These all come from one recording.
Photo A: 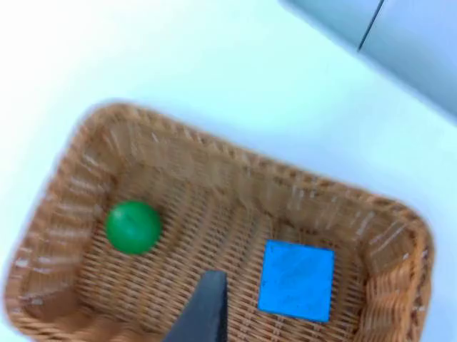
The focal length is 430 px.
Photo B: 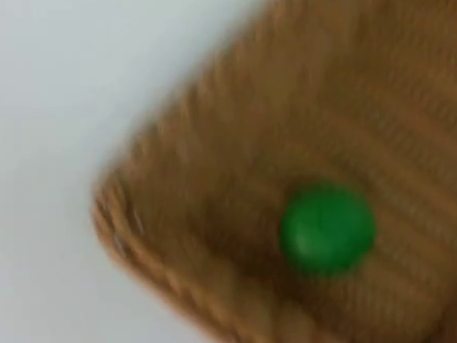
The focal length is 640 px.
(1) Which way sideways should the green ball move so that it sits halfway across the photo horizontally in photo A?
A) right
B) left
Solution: A
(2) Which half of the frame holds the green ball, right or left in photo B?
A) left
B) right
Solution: B
